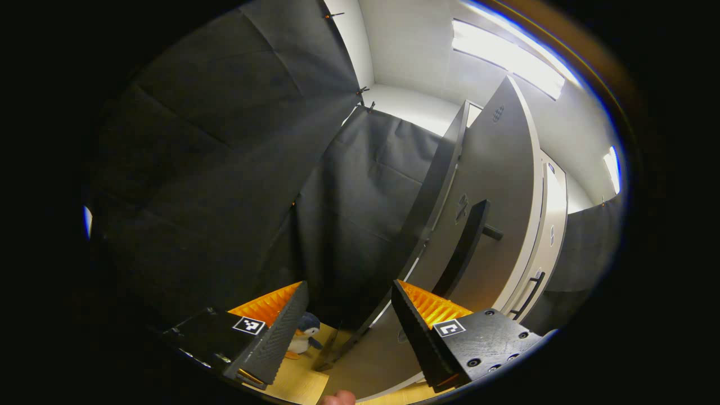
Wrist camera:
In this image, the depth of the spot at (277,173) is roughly 64.0 centimeters.
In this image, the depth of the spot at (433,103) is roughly 174.9 centimeters.
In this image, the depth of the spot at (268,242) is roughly 69.6 centimeters.
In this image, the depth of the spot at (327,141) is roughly 87.7 centimeters.
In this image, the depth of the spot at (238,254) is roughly 55.9 centimeters.
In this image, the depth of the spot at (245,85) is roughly 33.9 centimeters.
